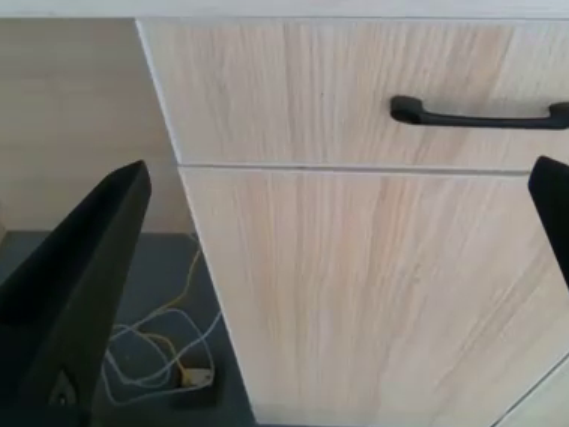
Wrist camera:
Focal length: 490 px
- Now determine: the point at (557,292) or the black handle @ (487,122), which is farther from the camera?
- The point at (557,292).
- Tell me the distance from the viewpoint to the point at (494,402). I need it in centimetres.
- About 88.8 centimetres.
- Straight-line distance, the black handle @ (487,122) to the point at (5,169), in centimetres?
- About 123.0 centimetres.
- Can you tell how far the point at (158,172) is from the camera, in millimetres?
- About 1212 millimetres.
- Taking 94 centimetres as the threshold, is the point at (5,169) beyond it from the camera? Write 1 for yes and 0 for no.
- 1
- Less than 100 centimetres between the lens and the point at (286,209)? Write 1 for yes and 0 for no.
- 1
